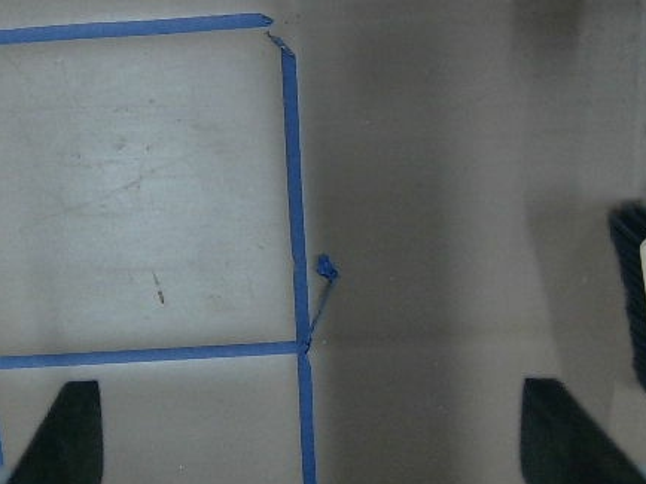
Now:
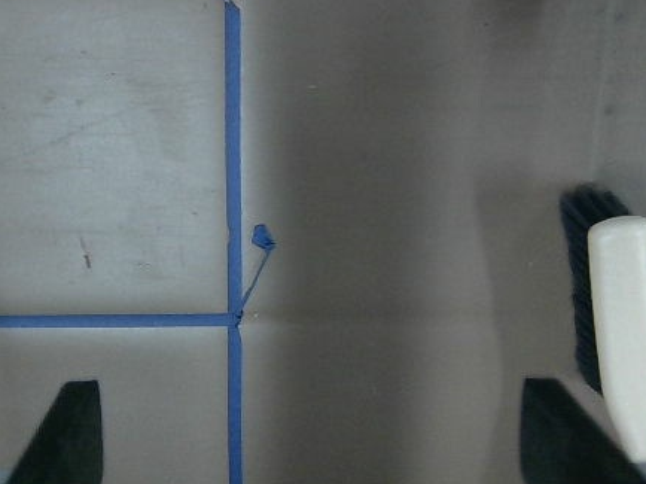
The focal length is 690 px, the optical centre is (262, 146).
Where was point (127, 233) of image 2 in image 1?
[197, 268]
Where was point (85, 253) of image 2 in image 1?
[159, 290]
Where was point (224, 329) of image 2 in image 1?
[293, 357]
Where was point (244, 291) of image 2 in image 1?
[311, 319]
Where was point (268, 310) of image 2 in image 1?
[335, 336]
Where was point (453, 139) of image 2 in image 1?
[501, 164]
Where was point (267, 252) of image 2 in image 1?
[330, 281]
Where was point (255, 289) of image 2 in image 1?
[321, 317]
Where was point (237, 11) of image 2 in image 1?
[292, 56]
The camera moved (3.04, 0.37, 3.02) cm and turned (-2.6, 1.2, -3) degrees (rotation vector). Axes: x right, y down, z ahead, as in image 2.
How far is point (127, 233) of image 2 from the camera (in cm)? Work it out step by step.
Match in image 1: (197, 268)
Lens distortion: small
With the camera's turn undone = (197, 268) rotated by (2.6, -1.2, 3) degrees = (177, 232)
Disparity in x = 177 - 127 = 50 px
Pixels from centre = 177 - 262 = -85 px
Depth = (focal length · move right - pixels from centre · move ahead) / disparity = (690 · 3.04 - (-85) · 3.02) / 50 = (2097.6 - (-256.7)) / 50 = 2354.3 / 50 = 47.1 cm
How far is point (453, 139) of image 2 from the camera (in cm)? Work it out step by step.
Match in image 1: (501, 164)
Lens distortion: small
With the camera's turn undone = (501, 164) rotated by (2.6, -1.2, 3) degrees = (484, 145)
Disparity in x = 484 - 453 = 31 px
Pixels from centre = 484 - 262 = 222 px
Depth = (focal length · move right - pixels from centre · move ahead) / disparity = (690 · 3.04 - 222 · 3.02) / 31 = (2097.6 - 670.44) / 31 = 1427.16 / 31 = 46.0 cm
